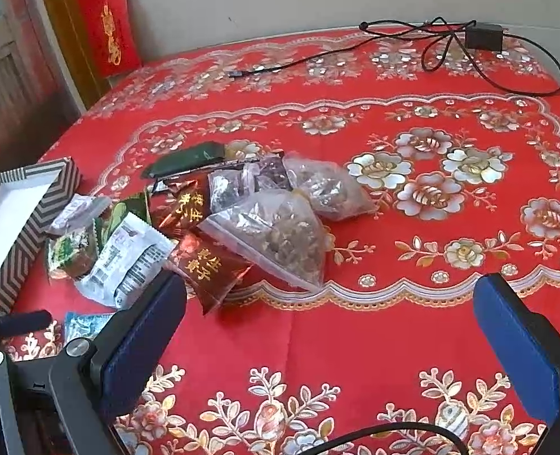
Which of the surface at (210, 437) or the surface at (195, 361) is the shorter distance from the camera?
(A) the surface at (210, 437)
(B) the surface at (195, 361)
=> (A) the surface at (210, 437)
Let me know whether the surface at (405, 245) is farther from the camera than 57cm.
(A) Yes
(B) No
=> (B) No
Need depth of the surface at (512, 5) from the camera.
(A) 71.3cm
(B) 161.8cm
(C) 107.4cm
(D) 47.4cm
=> (D) 47.4cm
